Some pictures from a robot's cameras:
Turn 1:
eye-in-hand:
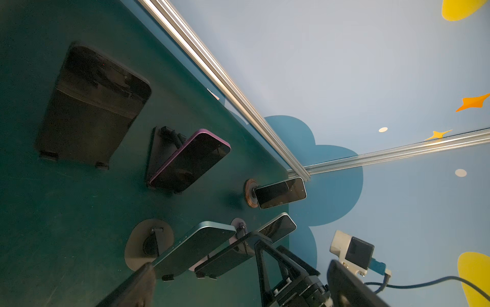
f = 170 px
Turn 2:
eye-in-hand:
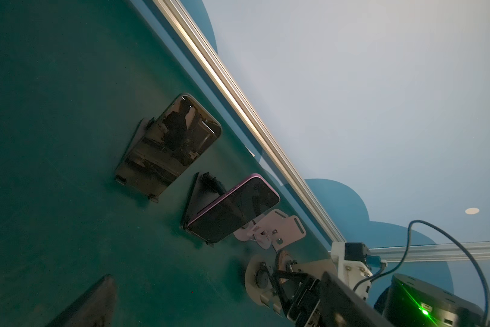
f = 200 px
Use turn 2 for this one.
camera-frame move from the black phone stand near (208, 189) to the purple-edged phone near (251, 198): 6.7 cm to the right, 0.0 cm down and 10.7 cm back
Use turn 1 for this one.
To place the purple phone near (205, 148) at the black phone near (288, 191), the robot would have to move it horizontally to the right in the image.
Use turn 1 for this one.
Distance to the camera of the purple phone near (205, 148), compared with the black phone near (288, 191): closer.
